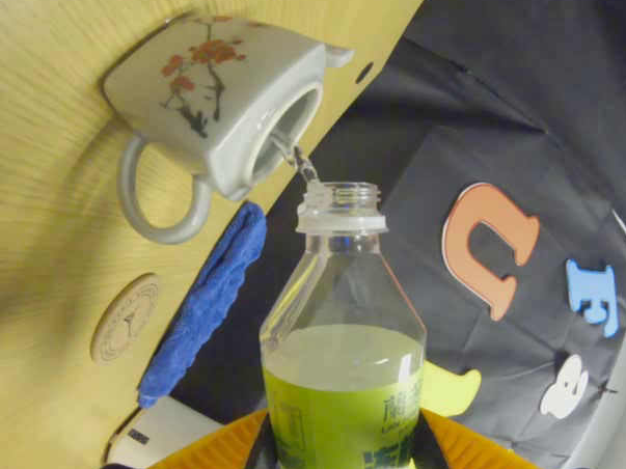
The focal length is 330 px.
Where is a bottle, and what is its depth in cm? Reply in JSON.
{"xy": [342, 329], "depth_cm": 10.0}
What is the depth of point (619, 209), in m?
1.096
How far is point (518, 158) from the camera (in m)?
0.940
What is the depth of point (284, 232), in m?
0.684
